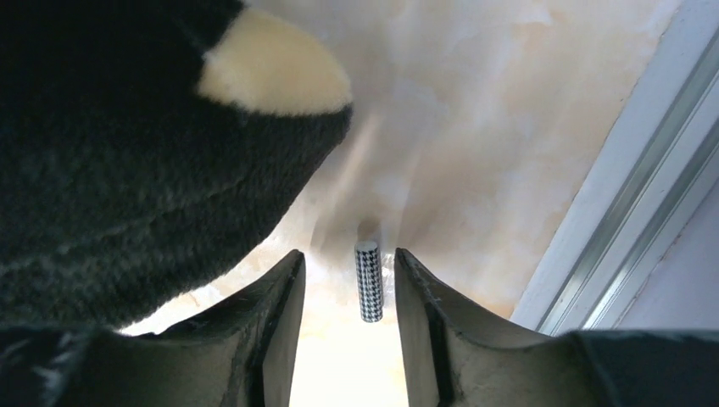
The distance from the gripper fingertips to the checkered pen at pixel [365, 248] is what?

0.8 cm

